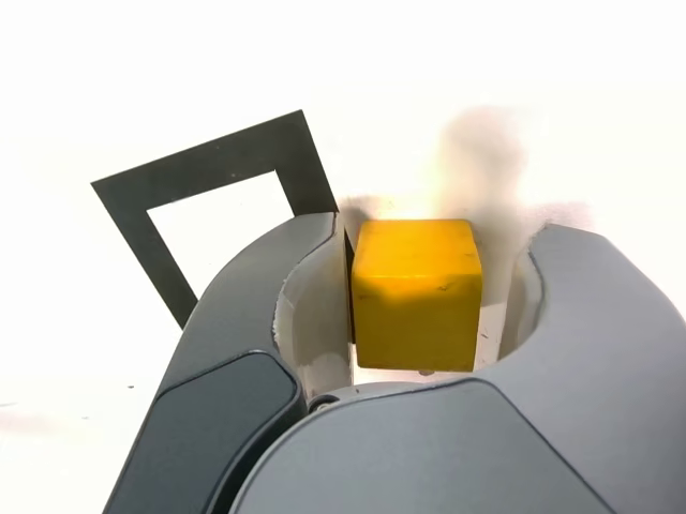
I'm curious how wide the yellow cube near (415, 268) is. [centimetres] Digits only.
3.7
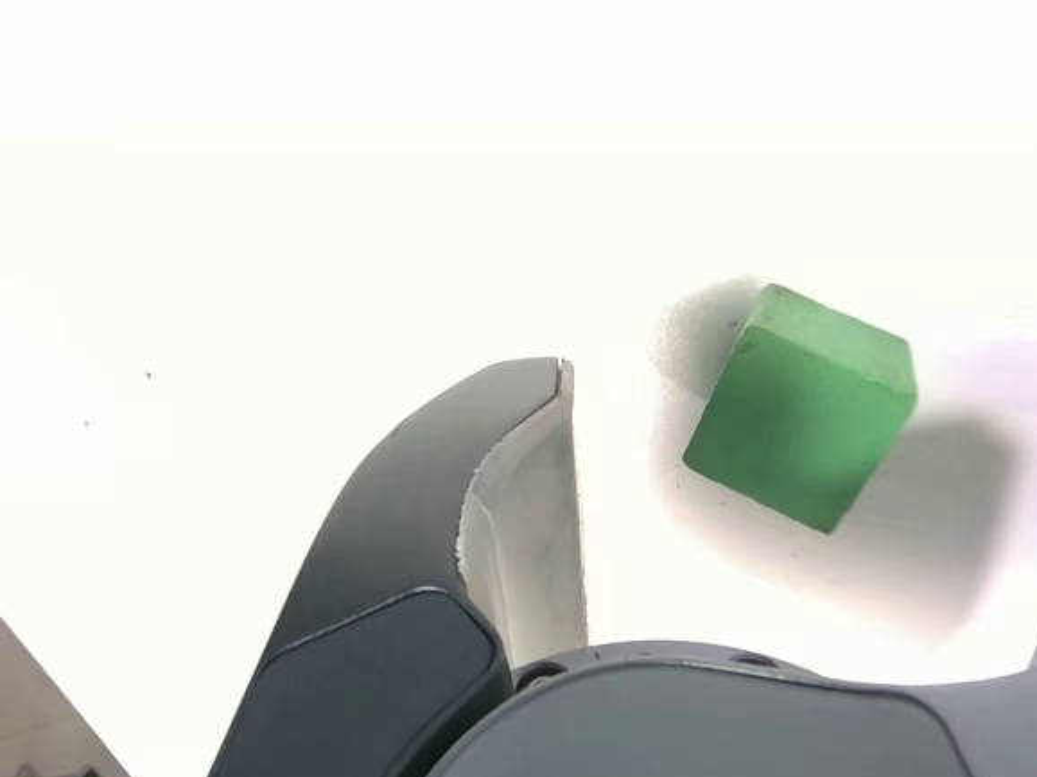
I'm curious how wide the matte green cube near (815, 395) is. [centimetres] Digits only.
3.9
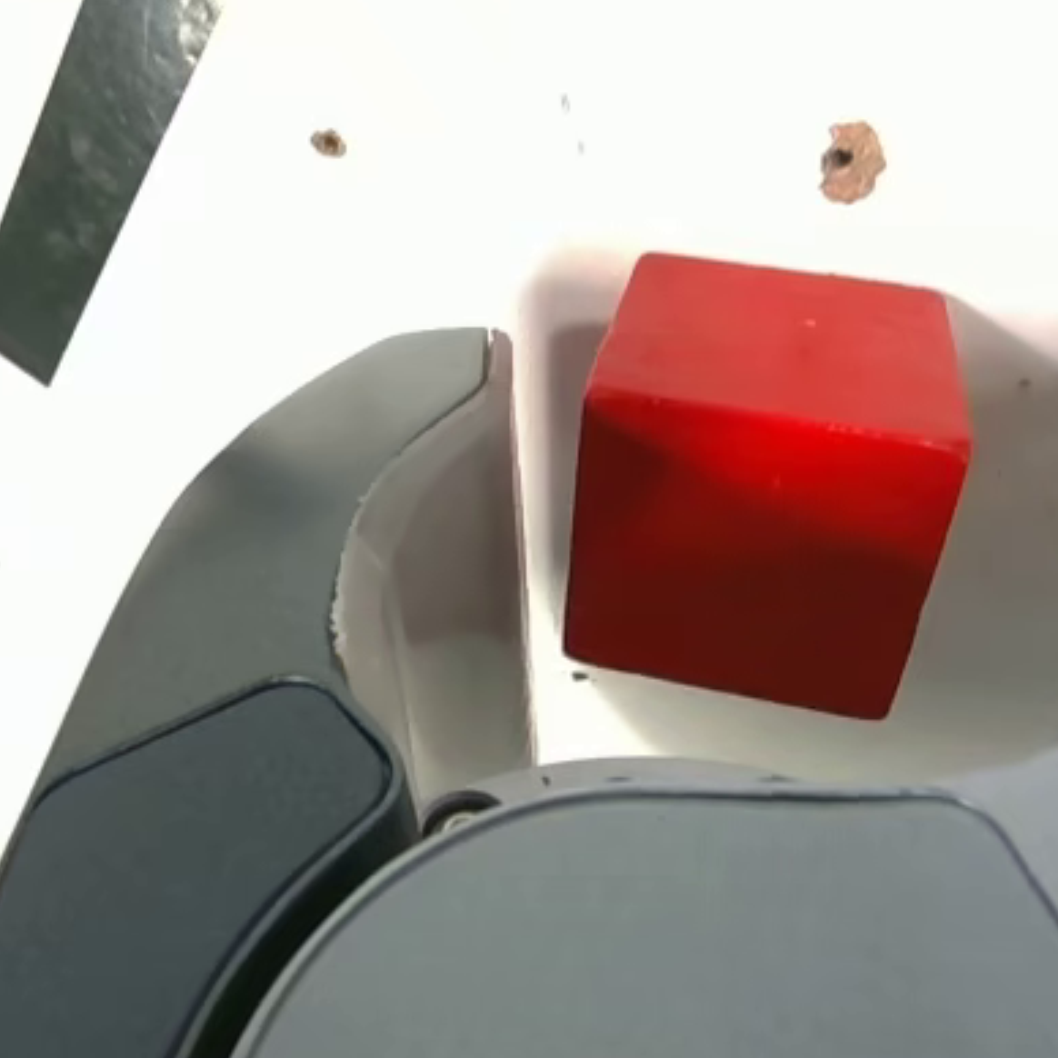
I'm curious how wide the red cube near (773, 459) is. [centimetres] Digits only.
3.8
